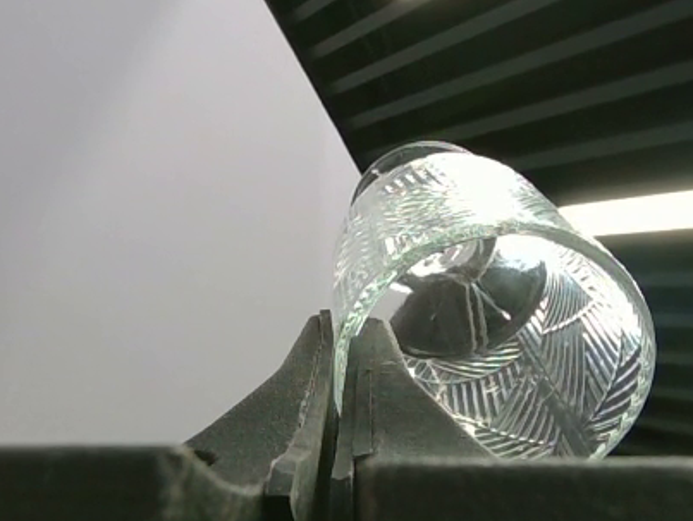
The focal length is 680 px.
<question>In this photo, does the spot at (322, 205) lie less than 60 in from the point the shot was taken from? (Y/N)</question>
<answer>Y</answer>
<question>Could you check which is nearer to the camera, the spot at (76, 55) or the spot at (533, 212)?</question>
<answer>Looking at the spot at (76, 55) and the spot at (533, 212), what sits nearer the lens is the spot at (533, 212).</answer>
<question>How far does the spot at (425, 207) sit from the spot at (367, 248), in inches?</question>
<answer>The distance separating the spot at (367, 248) and the spot at (425, 207) is roughly 0.6 in.</answer>
